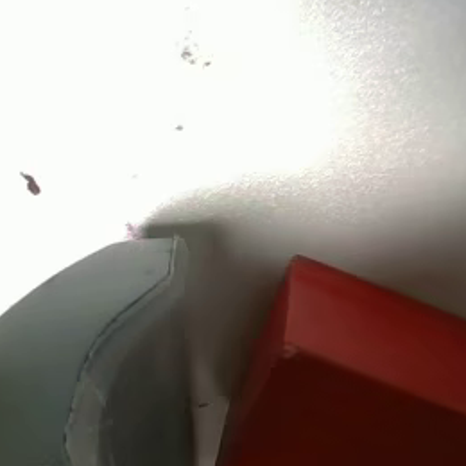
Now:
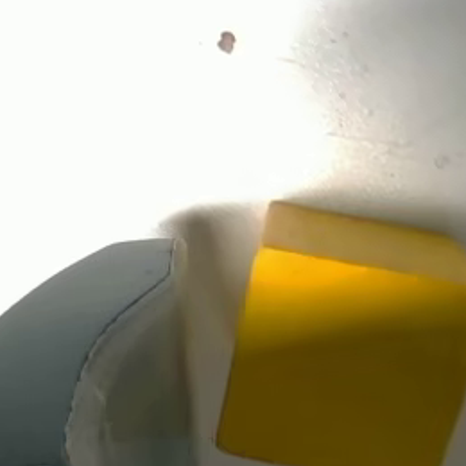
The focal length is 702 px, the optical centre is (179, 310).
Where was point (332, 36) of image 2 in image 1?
out of view
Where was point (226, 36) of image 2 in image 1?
out of view
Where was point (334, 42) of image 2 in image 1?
out of view
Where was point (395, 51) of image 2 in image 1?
out of view
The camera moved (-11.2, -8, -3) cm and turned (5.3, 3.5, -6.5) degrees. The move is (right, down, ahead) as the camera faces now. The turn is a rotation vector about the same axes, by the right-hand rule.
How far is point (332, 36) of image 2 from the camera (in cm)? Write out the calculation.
Match in image 1: out of view, so can't triangulate
Depth ≈ 13.8 cm
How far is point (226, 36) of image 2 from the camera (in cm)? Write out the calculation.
Match in image 1: out of view, so can't triangulate
Depth ≈ 14.2 cm
